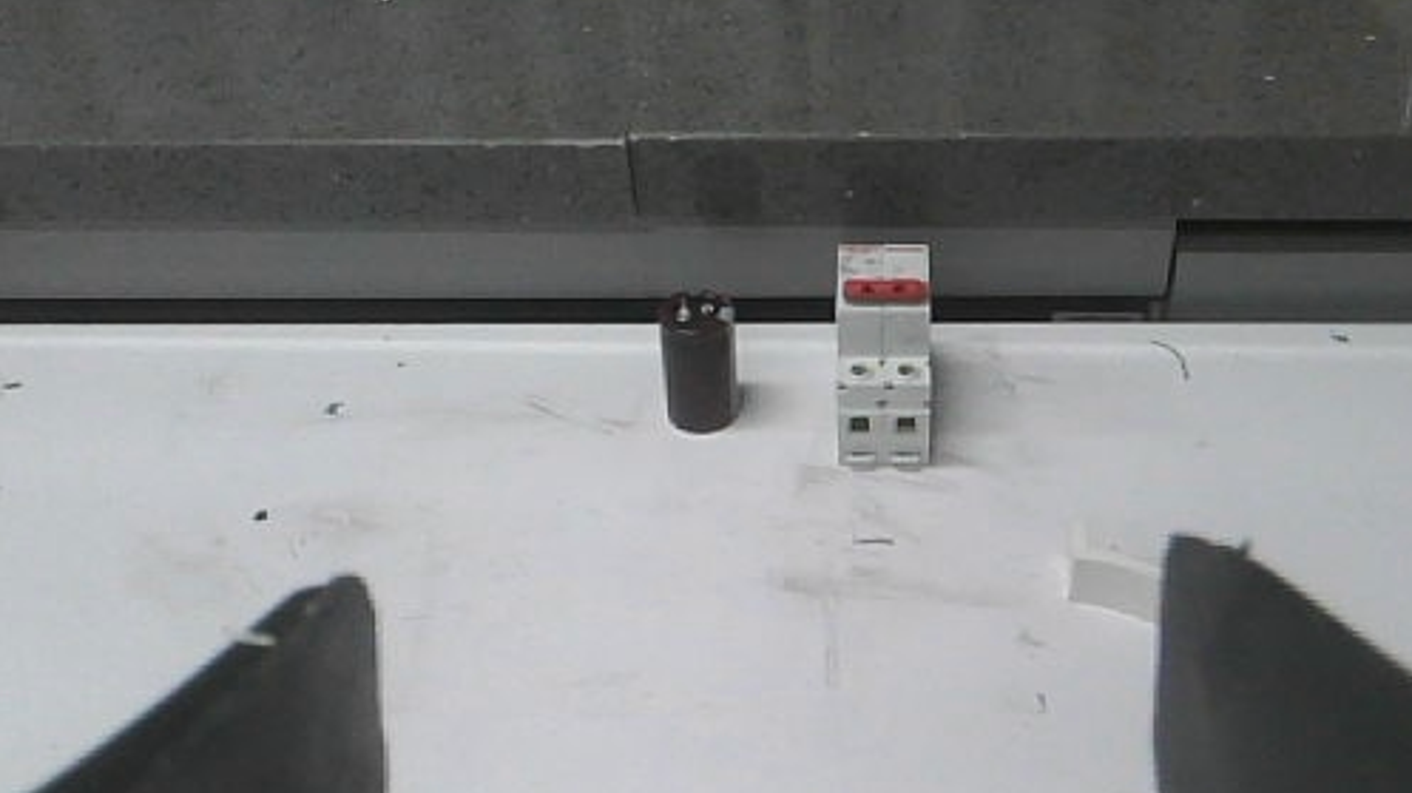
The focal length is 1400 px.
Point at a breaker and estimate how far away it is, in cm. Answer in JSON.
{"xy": [884, 282], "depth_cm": 51.6}
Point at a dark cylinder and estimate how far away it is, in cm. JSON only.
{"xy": [694, 319], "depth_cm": 54.2}
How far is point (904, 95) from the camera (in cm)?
58.7
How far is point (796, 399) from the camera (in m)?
0.578
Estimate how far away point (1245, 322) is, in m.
0.608
